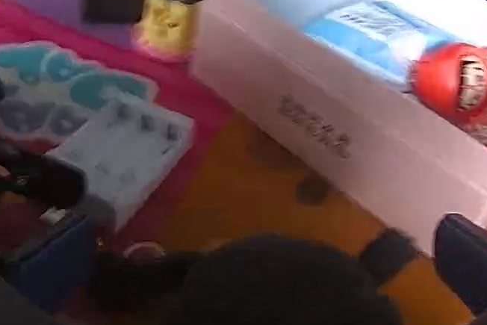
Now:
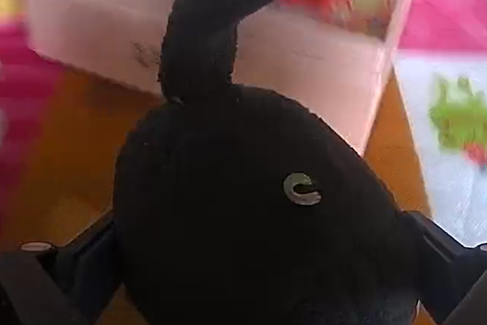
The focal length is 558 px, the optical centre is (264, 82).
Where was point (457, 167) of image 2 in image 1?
out of view
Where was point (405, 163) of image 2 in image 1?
out of view
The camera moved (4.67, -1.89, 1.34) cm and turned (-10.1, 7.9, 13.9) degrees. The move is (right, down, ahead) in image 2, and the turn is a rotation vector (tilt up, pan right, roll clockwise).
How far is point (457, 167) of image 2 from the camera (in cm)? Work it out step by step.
Same point in image 1: out of view, so can't triangulate
Estimated depth ≈ 27.1 cm
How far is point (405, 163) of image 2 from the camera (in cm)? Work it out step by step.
Same point in image 1: out of view, so can't triangulate
Estimated depth ≈ 27.1 cm
